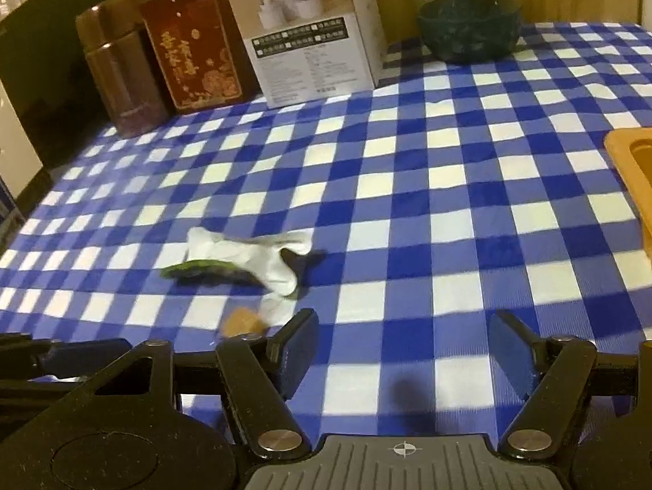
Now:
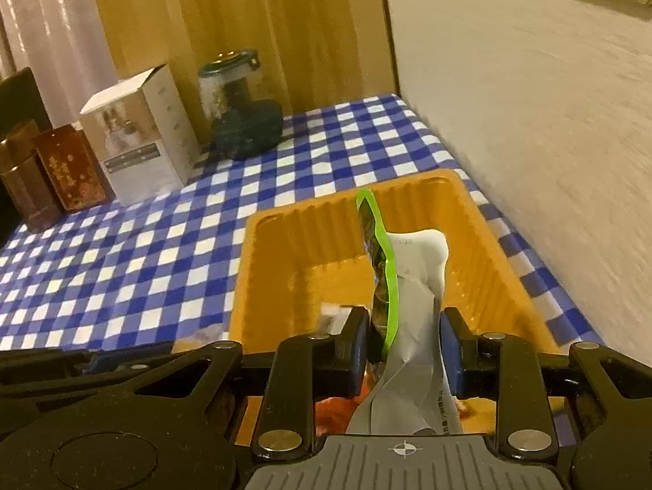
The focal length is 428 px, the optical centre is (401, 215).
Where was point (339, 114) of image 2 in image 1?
[581, 33]
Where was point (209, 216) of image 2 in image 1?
[436, 131]
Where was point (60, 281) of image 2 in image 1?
[161, 208]
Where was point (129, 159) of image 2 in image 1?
[295, 39]
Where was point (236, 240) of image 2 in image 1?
[511, 173]
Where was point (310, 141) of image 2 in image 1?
[558, 56]
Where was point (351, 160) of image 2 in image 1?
[637, 90]
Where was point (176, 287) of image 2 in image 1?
[406, 243]
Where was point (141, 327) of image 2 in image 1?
[341, 315]
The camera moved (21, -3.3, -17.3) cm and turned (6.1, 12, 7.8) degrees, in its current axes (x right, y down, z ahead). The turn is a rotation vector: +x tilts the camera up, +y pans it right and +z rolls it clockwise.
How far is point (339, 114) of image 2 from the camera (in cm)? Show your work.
Match in image 1: (581, 33)
Lens distortion: too large to triangulate
Depth: about 74.0 cm
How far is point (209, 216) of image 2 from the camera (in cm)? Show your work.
Match in image 1: (436, 131)
Lens distortion: too large to triangulate
Depth: about 54.5 cm
